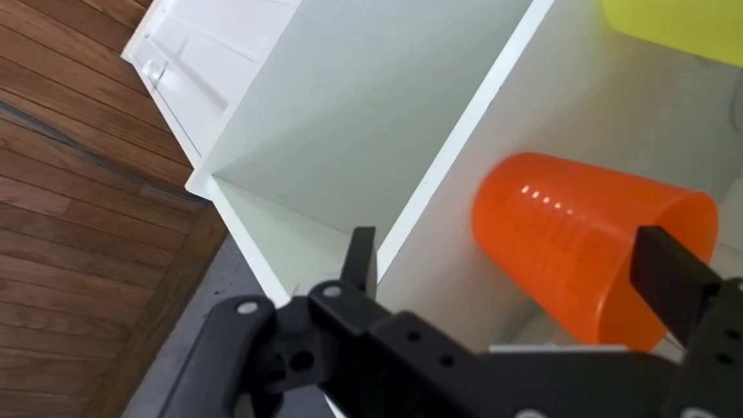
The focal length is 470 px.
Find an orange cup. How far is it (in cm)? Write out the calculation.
Location: (562, 209)
Edge pixels: (569, 331), (607, 169)
Size in the image = sqrt((607 - 569)**2 + (331 - 169)**2) = 166 px
Actual size ~ 7.1 cm
Distance = focal length * actual size / size in the image = 470 * 7.1 / 166 = 20.1 cm
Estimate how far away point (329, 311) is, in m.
0.107
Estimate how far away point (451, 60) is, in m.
0.490
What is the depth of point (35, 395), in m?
1.268
